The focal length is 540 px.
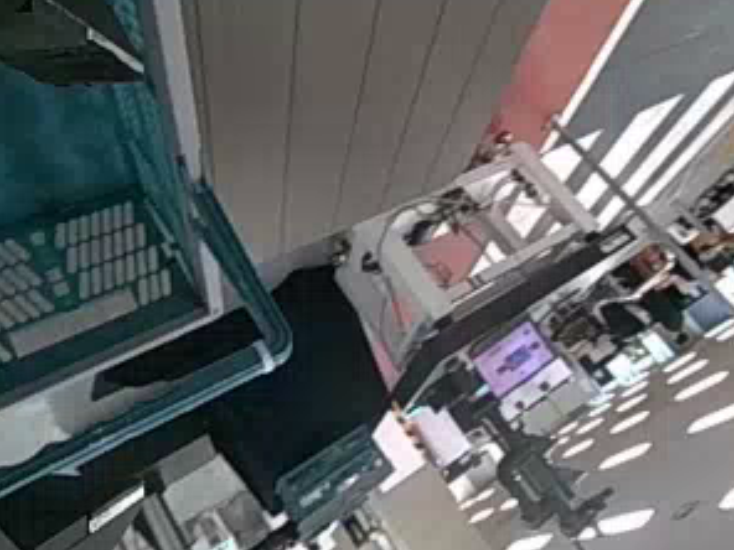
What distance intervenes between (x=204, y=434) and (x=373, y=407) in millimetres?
863

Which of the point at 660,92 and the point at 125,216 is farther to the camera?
the point at 660,92

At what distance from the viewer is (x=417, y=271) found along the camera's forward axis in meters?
2.089

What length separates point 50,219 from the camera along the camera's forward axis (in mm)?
471

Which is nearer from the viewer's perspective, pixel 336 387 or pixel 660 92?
pixel 336 387

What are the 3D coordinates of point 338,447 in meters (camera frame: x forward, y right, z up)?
(2.342, -0.120, -0.755)

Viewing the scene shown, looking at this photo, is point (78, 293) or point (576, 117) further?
point (576, 117)

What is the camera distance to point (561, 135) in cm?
282.5

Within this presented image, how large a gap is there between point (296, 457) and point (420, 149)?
195.9 centimetres

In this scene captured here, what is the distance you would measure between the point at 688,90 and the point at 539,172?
2056mm

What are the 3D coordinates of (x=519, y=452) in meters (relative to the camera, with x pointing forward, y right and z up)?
(2.124, 0.620, -0.722)

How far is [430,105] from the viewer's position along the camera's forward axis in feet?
2.203

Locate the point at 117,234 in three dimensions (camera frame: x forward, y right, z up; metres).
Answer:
(0.475, -0.211, 0.035)

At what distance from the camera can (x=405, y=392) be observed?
7.343 ft

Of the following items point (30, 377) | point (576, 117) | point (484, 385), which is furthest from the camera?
point (576, 117)

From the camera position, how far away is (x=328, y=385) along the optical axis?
2457 mm

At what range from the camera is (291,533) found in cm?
247.8

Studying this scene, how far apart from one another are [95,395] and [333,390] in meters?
1.028

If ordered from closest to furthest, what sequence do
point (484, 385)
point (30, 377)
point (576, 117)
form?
point (30, 377) → point (484, 385) → point (576, 117)

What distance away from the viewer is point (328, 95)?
561 millimetres

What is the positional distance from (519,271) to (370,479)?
3.768ft

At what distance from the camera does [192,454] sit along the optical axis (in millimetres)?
2820

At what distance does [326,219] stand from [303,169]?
0.130m
